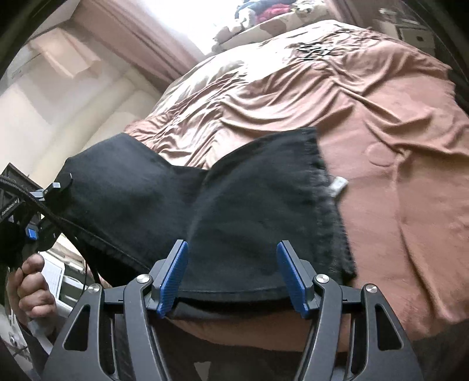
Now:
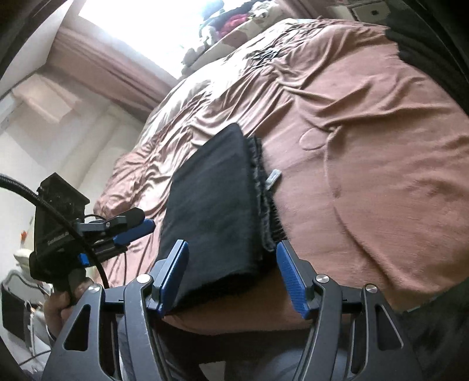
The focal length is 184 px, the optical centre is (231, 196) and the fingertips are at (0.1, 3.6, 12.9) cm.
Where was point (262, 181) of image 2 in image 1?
[326, 186]
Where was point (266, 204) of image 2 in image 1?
[331, 213]
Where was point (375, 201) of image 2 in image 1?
[434, 236]
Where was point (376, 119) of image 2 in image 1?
[438, 154]
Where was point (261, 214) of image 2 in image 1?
[323, 223]
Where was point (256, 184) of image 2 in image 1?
[320, 188]
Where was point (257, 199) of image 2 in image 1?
[321, 205]
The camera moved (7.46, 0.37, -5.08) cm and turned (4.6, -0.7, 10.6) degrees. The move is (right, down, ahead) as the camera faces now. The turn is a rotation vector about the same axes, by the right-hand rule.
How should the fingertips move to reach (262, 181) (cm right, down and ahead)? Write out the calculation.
Same point in image 1: (326, 186)
Lens distortion: too large to triangulate
Depth by eye ≈ 25.1 cm
Right of the camera = (x - centre x) * depth / focal length = (262 - 231) * 25.1 / 184 = 4.2 cm
Down from the camera = (y - centre y) * depth / focal length = (181 - 196) * 25.1 / 184 = -2.0 cm
Offset = (right, down, depth) - fingertips = (4.2, -2.0, 25.1) - (0.1, 3.6, 12.9) = (4.1, -5.6, 12.2) cm
Would the fingertips close on that exact spot? no
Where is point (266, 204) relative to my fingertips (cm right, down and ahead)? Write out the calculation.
Same point in image 1: (331, 213)
Lens distortion: too large to triangulate
Depth by eye ≈ 22.4 cm
Right of the camera = (x - centre x) * depth / focal length = (266 - 231) * 22.4 / 184 = 4.3 cm
Down from the camera = (y - centre y) * depth / focal length = (204 - 196) * 22.4 / 184 = 1.0 cm
Offset = (right, down, depth) - fingertips = (4.3, 1.0, 22.4) - (0.1, 3.6, 12.9) = (4.2, -2.6, 9.5) cm
Would the fingertips close on that exact spot? no
